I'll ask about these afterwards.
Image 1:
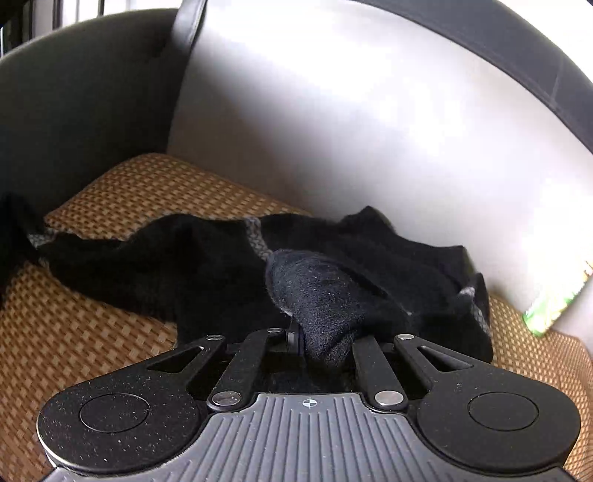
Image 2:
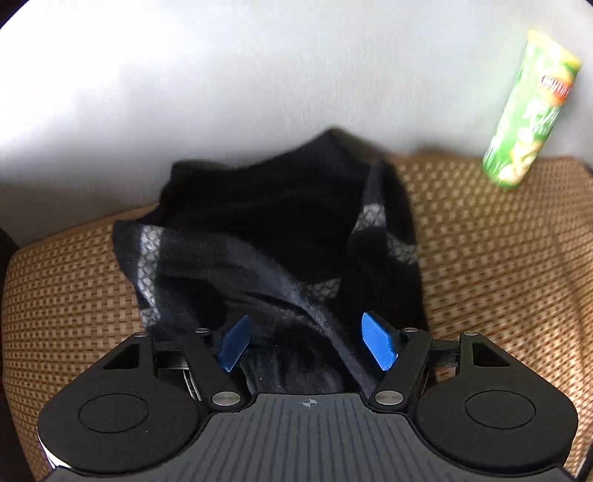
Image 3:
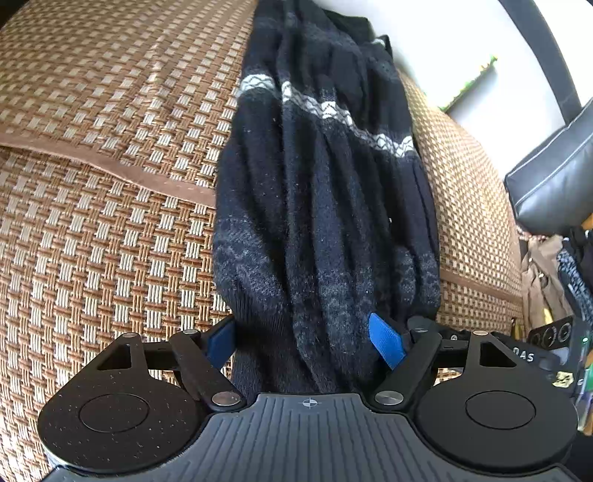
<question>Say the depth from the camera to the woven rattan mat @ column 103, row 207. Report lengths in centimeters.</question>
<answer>14.3</answer>
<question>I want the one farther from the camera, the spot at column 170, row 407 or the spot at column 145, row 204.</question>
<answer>spot at column 145, row 204</answer>
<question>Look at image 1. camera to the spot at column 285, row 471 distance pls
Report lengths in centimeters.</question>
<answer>4.2</answer>
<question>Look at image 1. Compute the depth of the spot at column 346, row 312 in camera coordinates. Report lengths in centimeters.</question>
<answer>9.1</answer>
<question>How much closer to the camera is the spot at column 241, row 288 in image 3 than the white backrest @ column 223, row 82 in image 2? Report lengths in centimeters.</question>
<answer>3.6</answer>
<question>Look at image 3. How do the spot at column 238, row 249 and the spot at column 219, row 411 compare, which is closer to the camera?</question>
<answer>spot at column 219, row 411</answer>
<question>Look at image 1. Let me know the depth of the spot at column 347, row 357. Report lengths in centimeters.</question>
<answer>8.4</answer>
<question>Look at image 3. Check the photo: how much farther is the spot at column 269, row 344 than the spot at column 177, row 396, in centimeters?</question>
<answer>8.7</answer>
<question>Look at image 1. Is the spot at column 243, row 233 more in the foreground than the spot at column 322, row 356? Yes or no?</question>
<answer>No.</answer>
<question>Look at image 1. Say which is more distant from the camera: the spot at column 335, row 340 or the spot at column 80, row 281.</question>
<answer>spot at column 80, row 281</answer>
